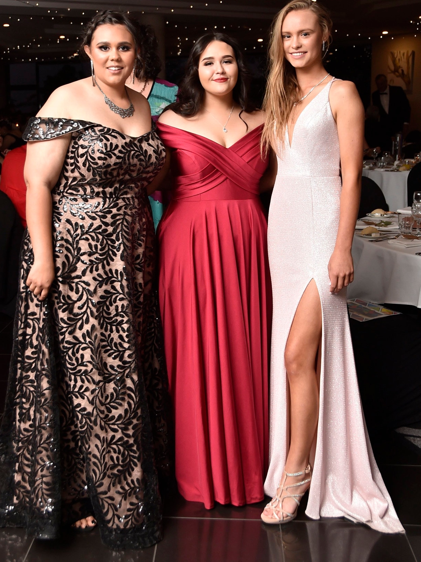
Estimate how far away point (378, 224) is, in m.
3.58
